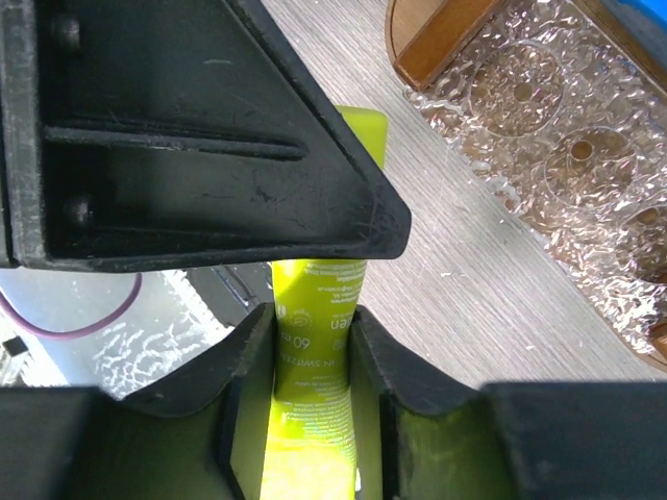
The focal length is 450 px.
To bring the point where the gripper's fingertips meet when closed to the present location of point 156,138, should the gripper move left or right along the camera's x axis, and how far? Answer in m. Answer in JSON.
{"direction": "left", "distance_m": 0.023}

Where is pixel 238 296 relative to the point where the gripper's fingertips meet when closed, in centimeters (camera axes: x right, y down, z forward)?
(-8.8, 2.7, 30.3)

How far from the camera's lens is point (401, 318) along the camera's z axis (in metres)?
0.373

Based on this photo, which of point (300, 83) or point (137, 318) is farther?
point (137, 318)

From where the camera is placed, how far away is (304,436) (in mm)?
132

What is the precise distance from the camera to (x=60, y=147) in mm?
72

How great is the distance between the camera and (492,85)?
209 millimetres

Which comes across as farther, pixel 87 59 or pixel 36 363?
pixel 36 363

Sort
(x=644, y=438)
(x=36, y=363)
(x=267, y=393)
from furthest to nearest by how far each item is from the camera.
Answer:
(x=36, y=363) → (x=267, y=393) → (x=644, y=438)

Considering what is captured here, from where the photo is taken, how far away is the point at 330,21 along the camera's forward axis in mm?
334

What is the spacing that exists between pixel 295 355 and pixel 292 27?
0.997 feet

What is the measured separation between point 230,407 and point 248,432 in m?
0.016

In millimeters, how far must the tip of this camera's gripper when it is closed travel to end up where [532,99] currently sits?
142

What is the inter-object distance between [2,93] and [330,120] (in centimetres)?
5.7

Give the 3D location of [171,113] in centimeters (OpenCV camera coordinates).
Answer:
(-3.0, -2.6, 8.3)

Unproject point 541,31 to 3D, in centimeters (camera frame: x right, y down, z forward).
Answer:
(8.9, -9.4, 19.6)

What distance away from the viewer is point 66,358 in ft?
2.137

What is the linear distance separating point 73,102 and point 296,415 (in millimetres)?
97

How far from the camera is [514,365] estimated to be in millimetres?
339

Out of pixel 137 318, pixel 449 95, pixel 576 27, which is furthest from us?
pixel 137 318

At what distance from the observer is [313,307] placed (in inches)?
4.58

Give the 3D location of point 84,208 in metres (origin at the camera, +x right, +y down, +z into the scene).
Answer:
(-0.045, -0.007, 0.080)

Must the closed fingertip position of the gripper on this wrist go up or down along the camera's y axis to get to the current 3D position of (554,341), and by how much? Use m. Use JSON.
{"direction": "down", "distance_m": 0.044}

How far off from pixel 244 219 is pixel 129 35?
0.129 ft

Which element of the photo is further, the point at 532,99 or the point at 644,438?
the point at 532,99

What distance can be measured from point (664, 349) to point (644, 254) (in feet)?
0.137

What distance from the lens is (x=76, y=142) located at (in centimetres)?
7.1
